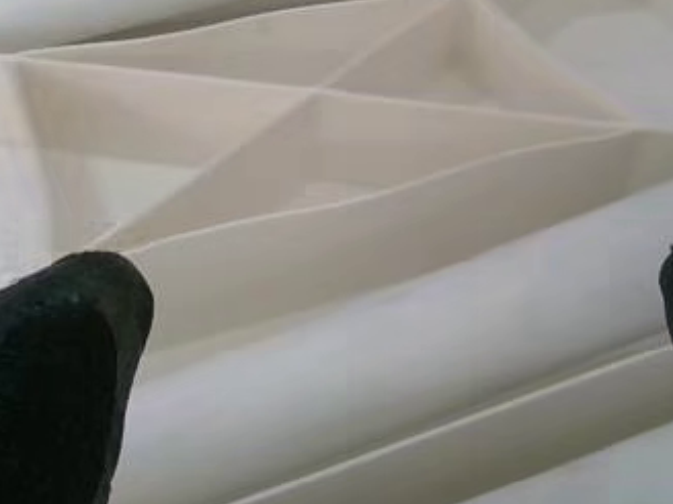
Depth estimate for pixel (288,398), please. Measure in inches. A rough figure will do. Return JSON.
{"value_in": 7}
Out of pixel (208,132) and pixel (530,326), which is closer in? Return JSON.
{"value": "pixel (530,326)"}
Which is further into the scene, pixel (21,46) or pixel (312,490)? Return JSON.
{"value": "pixel (21,46)"}
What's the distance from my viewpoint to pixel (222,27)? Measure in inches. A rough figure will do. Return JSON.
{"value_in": 12}
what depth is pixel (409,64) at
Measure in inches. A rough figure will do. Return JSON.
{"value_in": 12}
